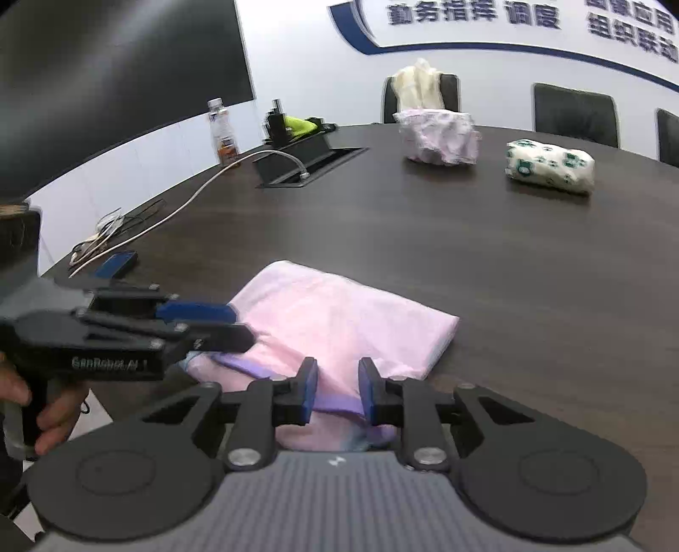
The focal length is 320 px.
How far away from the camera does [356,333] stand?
0.174 meters

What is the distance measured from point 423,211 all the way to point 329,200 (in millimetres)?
152

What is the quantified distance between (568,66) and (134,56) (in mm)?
3155

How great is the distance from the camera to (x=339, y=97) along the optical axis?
262.4 cm

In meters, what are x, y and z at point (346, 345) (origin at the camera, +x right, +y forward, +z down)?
(0.004, 0.167, 0.031)

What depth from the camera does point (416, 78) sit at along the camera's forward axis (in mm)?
1578

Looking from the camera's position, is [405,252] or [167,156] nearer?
[405,252]

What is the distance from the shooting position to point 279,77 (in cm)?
252.4

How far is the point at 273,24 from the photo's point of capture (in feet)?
7.317

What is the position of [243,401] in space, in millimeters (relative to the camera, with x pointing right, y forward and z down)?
(-26, 81, 31)

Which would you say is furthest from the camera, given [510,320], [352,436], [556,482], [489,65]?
[489,65]

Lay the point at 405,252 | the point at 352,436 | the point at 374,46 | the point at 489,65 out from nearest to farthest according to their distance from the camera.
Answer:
the point at 352,436
the point at 405,252
the point at 489,65
the point at 374,46

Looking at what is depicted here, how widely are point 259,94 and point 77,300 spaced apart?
2.988 m

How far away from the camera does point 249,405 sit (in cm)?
7.8

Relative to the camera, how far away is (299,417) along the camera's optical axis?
0.289ft

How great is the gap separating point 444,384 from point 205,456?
0.510 ft

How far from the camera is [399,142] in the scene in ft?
2.512

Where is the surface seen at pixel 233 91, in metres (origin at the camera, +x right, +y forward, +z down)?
(-0.890, 2.205, -1.653)

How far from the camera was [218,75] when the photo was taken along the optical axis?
201.9 cm

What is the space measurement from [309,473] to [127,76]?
240.7 cm

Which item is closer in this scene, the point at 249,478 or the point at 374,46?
the point at 249,478

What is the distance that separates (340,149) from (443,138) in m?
0.350
